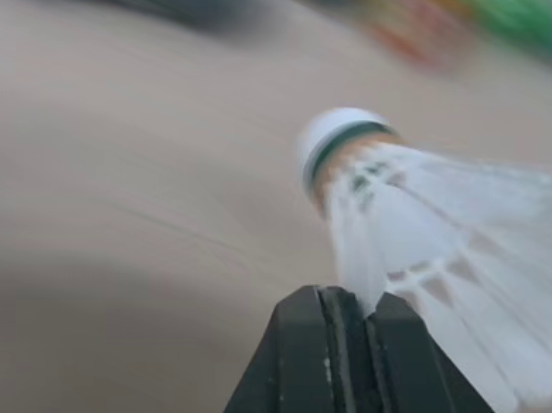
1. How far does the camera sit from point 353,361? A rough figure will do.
~69 mm
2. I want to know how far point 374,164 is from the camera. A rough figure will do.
~115 mm
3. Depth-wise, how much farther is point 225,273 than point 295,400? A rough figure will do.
~136 mm
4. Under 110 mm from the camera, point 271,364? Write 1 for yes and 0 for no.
1
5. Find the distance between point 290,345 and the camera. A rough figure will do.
~69 mm
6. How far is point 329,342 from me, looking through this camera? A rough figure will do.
~70 mm
